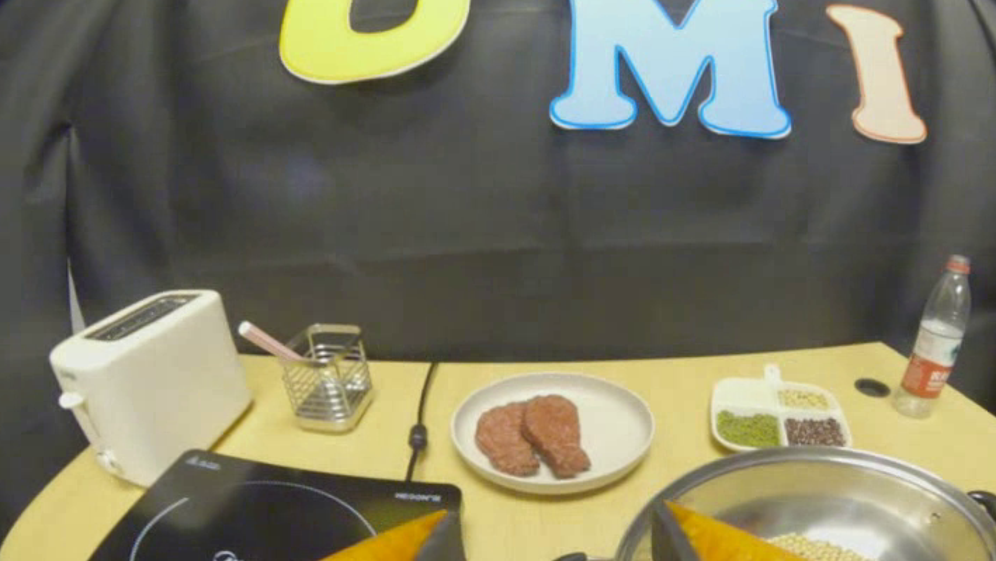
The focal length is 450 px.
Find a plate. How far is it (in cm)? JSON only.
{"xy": [613, 412], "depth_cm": 50.8}
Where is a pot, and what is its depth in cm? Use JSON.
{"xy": [850, 497], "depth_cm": 26.9}
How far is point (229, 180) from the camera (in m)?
0.539
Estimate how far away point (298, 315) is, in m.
0.631
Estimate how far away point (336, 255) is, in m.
0.609
